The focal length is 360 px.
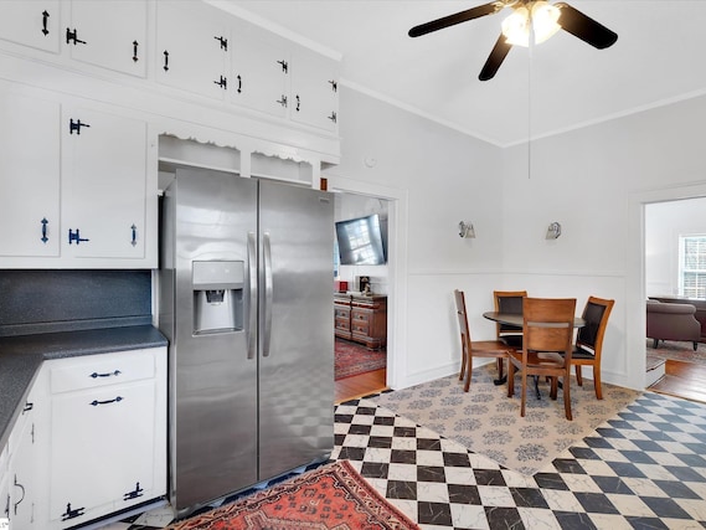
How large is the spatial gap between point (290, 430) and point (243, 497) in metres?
0.42

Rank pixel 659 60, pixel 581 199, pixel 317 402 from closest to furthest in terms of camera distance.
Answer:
pixel 317 402, pixel 659 60, pixel 581 199

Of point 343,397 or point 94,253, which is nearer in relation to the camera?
point 94,253

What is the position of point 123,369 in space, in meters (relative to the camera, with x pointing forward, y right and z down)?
(1.85, -1.14, 0.52)

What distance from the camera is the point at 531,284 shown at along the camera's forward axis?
453cm

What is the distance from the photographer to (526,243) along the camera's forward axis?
15.0ft

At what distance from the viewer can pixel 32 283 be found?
6.94 ft

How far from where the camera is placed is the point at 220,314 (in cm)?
210

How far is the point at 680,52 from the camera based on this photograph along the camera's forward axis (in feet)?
8.71

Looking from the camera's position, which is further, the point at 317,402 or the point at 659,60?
the point at 659,60

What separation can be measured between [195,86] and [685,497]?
3735 mm

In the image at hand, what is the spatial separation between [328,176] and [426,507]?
8.33 feet

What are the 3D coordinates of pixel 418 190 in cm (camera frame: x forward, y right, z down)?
(389, 73, -81)

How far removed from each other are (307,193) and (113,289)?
1.36 meters

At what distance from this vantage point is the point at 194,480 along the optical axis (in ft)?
6.31

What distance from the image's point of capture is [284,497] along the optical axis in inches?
81.0

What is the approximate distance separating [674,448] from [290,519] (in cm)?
268

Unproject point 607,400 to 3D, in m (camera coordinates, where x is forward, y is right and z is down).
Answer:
(3.32, 2.44, 1.30)

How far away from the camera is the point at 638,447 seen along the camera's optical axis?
248 cm

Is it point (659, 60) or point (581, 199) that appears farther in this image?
point (581, 199)

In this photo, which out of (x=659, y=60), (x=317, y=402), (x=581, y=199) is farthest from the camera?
(x=581, y=199)

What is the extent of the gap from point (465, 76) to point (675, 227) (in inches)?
294

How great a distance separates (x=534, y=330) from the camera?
2.95 metres
